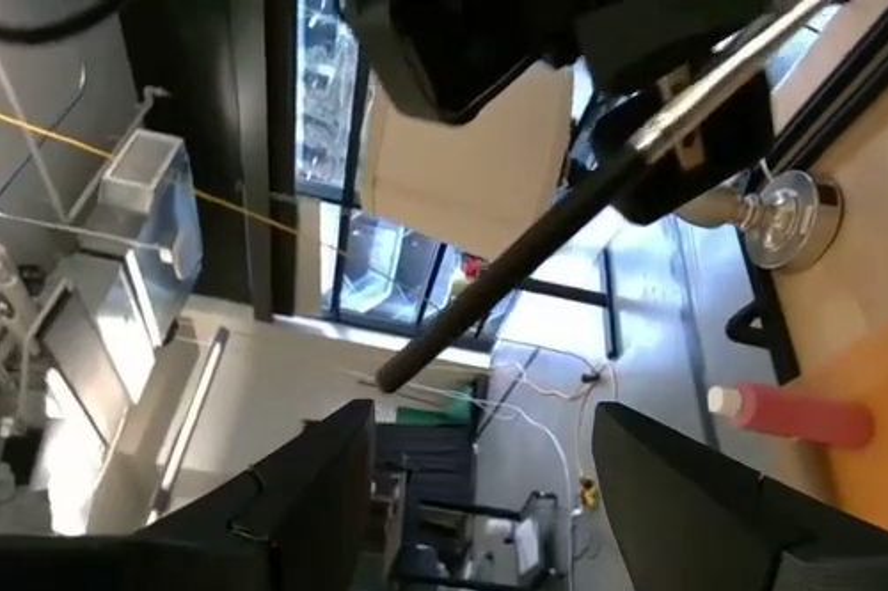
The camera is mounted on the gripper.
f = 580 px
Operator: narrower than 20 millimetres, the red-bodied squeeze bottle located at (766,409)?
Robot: No
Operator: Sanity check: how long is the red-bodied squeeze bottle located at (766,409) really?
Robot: About 171 millimetres
